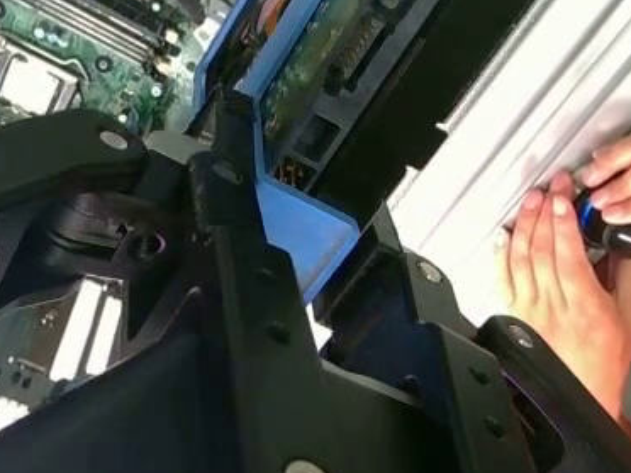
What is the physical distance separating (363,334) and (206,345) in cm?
5.3

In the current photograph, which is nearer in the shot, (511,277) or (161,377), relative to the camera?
(161,377)

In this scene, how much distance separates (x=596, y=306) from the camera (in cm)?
52.0

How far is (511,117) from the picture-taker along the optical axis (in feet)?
1.634

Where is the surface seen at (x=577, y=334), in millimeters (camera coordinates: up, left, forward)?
(-73, -196, 533)

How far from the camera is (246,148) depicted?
129 mm

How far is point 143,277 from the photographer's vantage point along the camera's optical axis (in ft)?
0.364

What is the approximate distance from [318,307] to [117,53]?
34.0 cm

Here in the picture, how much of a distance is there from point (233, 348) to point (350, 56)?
0.067 m

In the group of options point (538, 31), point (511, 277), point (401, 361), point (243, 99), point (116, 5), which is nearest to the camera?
point (401, 361)

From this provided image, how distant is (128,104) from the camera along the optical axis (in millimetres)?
445

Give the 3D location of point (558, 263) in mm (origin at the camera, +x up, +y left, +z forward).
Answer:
(-19, -177, 513)

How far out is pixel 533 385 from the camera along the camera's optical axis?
0.119 metres

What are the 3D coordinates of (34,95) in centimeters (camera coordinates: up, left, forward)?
(9.5, 18.9, 43.2)

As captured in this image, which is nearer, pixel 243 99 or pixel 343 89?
pixel 343 89

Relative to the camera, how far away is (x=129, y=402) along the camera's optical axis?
7.5 cm

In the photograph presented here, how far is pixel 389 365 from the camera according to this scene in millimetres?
117

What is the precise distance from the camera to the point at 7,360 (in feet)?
1.319

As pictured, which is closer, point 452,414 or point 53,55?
point 452,414

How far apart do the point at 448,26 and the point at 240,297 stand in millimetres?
63

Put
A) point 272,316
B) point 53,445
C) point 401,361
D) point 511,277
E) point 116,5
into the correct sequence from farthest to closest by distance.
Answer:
point 511,277 > point 116,5 > point 401,361 > point 272,316 > point 53,445

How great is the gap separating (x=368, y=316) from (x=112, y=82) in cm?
35.7

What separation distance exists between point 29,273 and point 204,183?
1.25 inches
